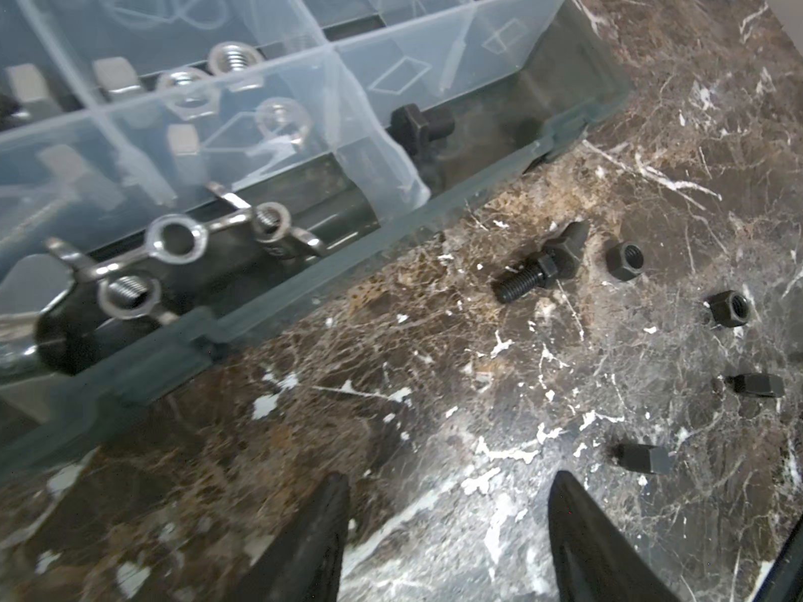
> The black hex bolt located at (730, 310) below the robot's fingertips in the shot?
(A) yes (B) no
B
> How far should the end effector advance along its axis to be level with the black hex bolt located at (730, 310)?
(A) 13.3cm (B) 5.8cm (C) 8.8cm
A
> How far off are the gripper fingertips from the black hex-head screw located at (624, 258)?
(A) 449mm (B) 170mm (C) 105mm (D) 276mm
B
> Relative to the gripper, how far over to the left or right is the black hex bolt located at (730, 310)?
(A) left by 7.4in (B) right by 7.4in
B
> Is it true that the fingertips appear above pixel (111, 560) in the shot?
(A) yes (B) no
A
